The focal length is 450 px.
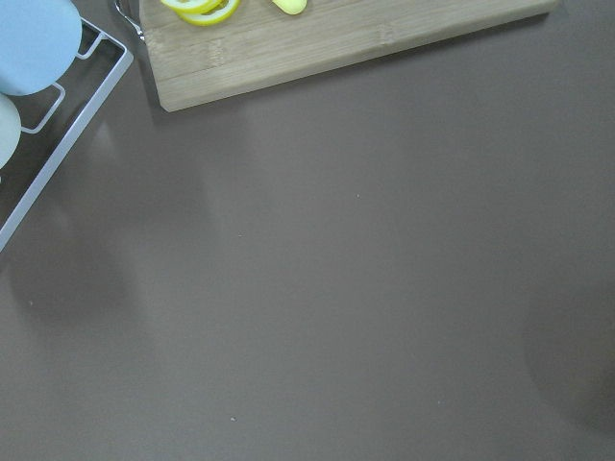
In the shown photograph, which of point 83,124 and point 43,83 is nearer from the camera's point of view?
point 43,83

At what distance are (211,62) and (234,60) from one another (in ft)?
0.061

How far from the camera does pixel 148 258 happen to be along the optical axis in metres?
0.361

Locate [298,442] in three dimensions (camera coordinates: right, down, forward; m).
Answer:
(-0.007, 0.163, 0.347)

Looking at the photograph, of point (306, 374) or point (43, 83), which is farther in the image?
point (306, 374)

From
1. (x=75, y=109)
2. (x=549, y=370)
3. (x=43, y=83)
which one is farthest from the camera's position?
(x=75, y=109)

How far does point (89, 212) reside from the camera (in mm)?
365

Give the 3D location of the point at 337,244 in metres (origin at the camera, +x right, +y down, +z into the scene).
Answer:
(0.024, 0.009, 0.358)

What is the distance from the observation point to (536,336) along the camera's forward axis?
34.9 cm

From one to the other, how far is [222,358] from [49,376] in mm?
140

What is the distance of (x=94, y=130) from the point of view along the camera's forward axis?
0.371m

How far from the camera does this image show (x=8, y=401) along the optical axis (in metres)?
0.355

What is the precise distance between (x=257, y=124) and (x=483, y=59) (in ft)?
0.637

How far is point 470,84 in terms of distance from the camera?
36.6 cm

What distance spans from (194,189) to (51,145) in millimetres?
124

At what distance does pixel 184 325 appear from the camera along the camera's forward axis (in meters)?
0.356

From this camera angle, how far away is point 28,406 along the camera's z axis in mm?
354

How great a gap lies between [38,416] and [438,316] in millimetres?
327

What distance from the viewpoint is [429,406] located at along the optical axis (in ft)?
1.138

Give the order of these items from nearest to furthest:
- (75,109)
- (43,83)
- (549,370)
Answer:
1. (43,83)
2. (549,370)
3. (75,109)

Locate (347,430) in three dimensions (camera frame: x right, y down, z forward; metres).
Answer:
(0.031, 0.153, 0.347)

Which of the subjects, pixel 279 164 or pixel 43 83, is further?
pixel 279 164

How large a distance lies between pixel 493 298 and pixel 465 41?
0.211 metres
